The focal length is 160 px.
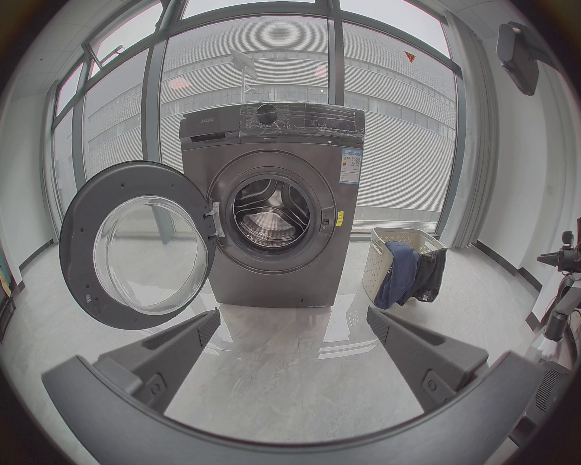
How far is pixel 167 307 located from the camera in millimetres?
340

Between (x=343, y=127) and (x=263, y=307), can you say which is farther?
(x=263, y=307)

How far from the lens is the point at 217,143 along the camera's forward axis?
41.4cm

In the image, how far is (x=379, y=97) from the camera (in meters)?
0.930

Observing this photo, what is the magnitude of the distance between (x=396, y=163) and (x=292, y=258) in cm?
131.5

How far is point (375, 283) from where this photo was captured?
2.375 ft

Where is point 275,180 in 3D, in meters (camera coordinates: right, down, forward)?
(-0.049, -0.175, 0.511)

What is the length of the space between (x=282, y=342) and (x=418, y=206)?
5.717ft

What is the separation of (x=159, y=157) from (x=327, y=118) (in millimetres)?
1443

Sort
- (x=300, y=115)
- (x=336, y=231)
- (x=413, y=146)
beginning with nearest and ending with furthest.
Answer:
(x=300, y=115) → (x=336, y=231) → (x=413, y=146)

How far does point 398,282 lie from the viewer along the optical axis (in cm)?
56.5

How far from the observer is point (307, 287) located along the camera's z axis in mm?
662

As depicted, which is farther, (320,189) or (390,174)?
(390,174)

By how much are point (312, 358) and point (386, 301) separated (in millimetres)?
409

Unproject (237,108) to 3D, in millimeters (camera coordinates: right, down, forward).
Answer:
(-153, -360, 373)

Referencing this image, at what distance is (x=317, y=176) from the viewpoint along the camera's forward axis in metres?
0.467

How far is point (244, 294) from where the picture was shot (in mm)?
682

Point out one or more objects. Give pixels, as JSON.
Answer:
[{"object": "machine", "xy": [272, 206]}]
